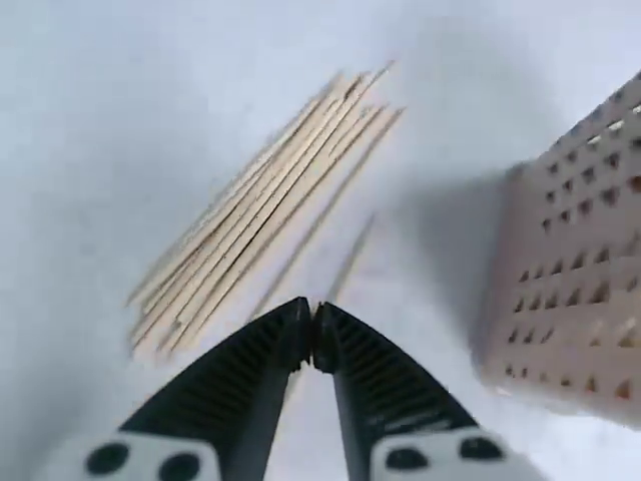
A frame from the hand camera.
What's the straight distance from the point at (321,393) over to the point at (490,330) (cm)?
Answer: approximately 10.0 cm
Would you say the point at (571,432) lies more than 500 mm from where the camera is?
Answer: no
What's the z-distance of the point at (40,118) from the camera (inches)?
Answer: approximately 10.7 in
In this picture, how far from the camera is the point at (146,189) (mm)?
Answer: approximately 267 mm
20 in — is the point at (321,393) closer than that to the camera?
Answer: yes
